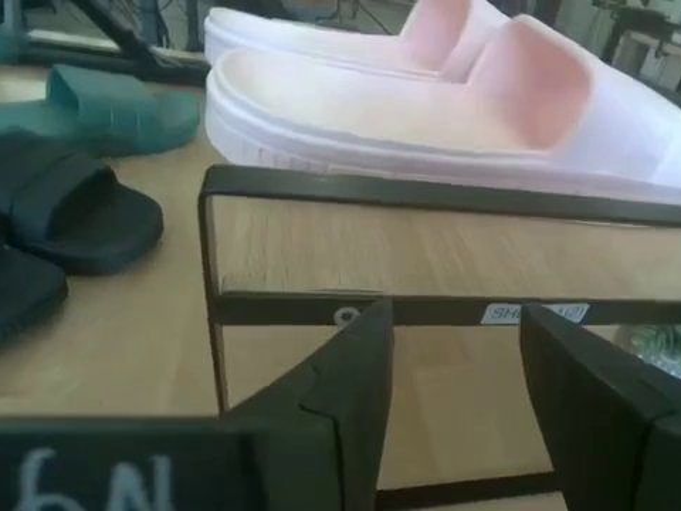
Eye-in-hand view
Taken left-right from the claw, the black rubber slide sandal at (41, 190) is located 0.253 m left.
Projected onto the approach axis, the distance from the fingertips to the black rubber slide sandal at (41, 190) comes to 0.203 m.
